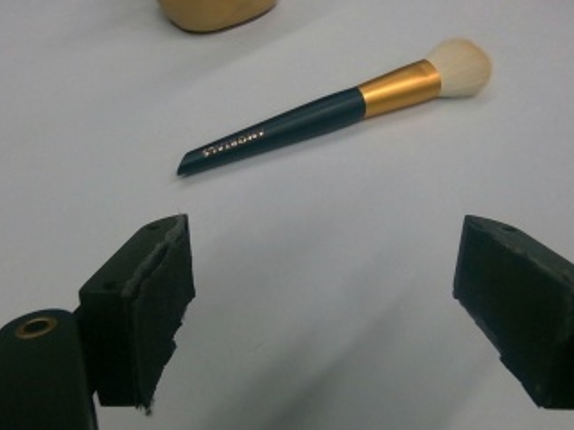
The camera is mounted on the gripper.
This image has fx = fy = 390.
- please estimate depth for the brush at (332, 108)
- Roughly 194 millimetres
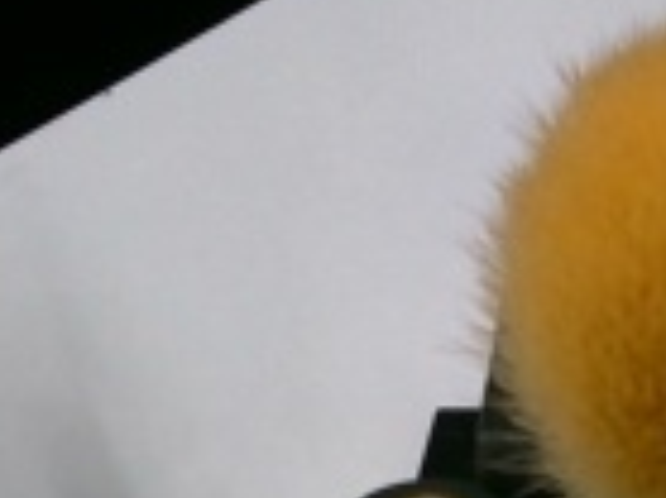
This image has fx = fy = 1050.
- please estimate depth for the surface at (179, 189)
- Roughly 457 millimetres
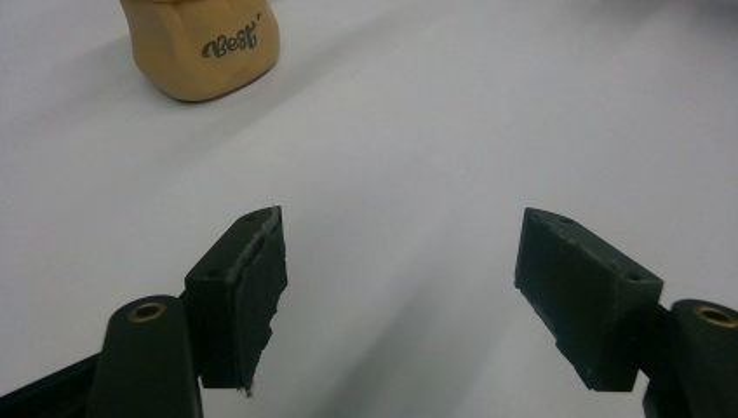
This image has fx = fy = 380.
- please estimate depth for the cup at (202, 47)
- Roughly 201 millimetres
